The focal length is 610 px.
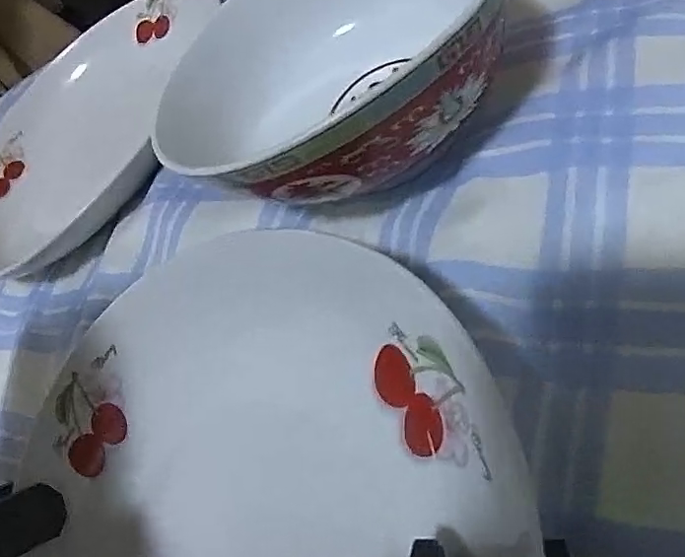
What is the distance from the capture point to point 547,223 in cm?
14.3

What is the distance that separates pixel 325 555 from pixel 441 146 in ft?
0.363

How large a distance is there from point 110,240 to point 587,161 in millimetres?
185

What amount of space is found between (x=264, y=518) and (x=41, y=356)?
5.86 inches

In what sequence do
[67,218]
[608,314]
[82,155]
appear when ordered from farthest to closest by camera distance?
[82,155]
[67,218]
[608,314]

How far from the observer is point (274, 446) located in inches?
6.25

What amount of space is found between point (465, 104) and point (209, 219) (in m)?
0.102

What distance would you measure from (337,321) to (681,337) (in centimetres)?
8.0

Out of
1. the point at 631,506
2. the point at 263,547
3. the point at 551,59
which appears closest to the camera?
the point at 631,506

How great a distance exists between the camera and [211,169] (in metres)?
0.148

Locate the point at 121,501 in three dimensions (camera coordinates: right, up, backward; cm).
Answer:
(-7.6, -6.8, -18.2)

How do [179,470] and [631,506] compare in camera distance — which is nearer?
[631,506]

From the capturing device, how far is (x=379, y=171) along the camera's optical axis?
6.15 inches

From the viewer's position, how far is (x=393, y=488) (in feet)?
0.433

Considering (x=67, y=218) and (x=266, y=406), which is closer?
(x=266, y=406)

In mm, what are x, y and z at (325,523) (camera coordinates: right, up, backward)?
(-6, -59, -140)

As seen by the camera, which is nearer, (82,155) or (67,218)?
(67,218)

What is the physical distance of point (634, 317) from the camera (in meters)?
0.121

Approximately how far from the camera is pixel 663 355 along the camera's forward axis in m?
0.114

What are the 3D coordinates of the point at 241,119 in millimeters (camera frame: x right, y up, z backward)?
(-37, 57, -210)

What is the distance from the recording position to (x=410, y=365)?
13.3cm

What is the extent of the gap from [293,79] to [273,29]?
2.1cm

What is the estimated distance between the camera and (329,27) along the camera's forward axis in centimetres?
21.1
